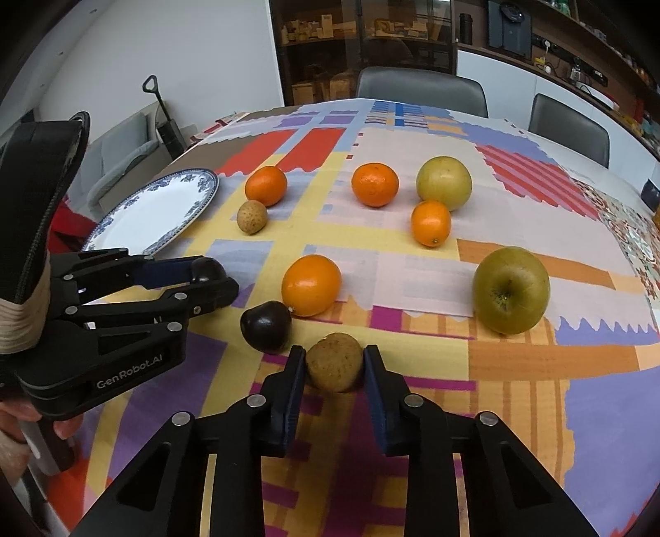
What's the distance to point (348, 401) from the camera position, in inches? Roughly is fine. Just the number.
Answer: 5
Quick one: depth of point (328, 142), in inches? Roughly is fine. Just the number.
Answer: 13
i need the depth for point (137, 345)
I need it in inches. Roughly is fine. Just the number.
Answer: 3
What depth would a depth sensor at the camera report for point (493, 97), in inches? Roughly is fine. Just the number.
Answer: 28
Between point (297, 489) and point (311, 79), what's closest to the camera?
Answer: point (297, 489)
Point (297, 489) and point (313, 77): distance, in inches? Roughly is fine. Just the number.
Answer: 60
